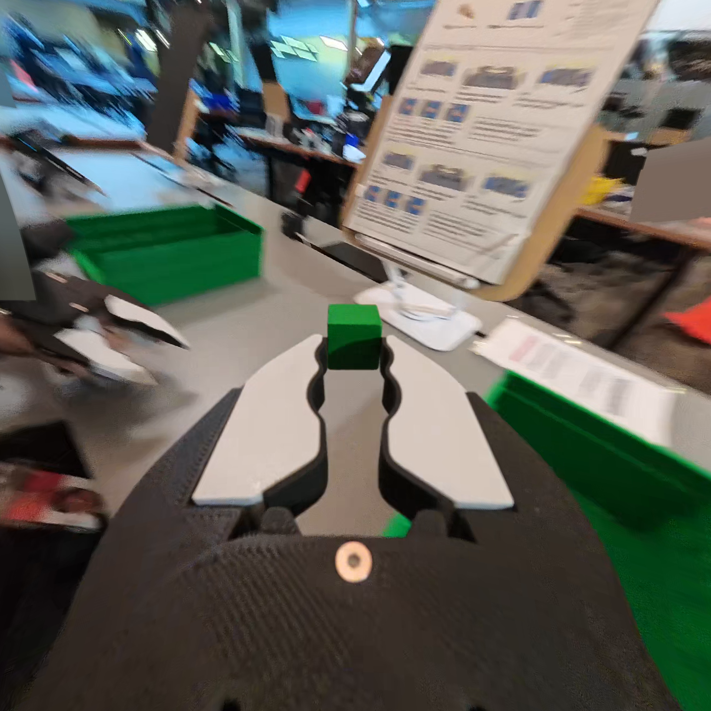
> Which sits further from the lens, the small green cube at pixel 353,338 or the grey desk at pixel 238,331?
the grey desk
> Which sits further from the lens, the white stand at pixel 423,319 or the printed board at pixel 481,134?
the white stand
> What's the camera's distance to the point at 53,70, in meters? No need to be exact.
~3.93 m
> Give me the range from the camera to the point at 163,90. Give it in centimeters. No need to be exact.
~110 cm
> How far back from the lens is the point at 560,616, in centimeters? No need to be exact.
~4 cm
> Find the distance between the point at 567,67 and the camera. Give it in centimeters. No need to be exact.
~37 cm
